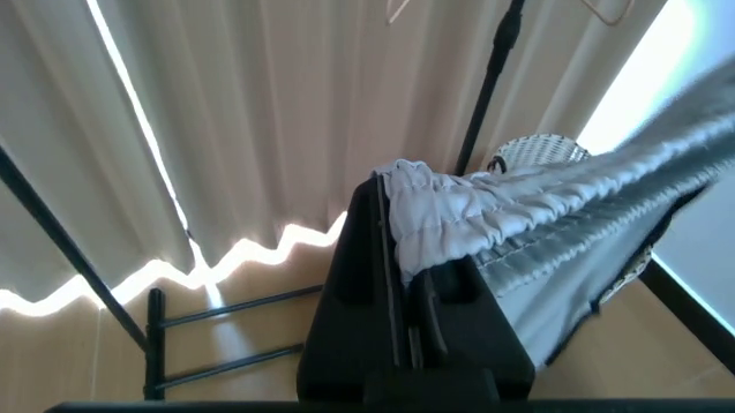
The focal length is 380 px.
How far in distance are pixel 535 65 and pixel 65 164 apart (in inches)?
49.10

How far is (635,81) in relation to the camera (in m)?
1.25

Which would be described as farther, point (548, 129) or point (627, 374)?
point (548, 129)

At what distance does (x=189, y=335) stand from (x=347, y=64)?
0.86 meters

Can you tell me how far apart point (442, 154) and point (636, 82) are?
0.70 m

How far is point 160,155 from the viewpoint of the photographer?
2.975 feet

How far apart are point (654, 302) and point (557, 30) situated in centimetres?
95.6

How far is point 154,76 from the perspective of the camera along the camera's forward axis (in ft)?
2.54

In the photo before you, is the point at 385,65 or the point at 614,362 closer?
the point at 385,65

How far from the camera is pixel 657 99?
3.907 ft

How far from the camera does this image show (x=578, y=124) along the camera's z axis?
53.65 inches

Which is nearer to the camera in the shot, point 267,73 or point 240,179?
point 267,73

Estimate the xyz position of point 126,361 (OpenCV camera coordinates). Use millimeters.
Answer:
(-649, 418, 987)

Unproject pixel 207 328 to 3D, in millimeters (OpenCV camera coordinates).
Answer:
(-464, 352, 1070)

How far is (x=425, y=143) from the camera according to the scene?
1.16 m

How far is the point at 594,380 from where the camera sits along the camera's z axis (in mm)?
1071

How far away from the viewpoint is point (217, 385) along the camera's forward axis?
38.39 inches

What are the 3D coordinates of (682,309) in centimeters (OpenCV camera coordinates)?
(102.7, 33.7, 122.0)

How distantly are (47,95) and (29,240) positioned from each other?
0.45 metres

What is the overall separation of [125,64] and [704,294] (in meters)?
1.70

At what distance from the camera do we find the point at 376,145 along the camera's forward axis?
1111mm

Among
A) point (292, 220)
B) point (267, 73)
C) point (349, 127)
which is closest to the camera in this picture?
point (267, 73)

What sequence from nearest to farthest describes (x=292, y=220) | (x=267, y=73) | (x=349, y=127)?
(x=267, y=73), (x=349, y=127), (x=292, y=220)
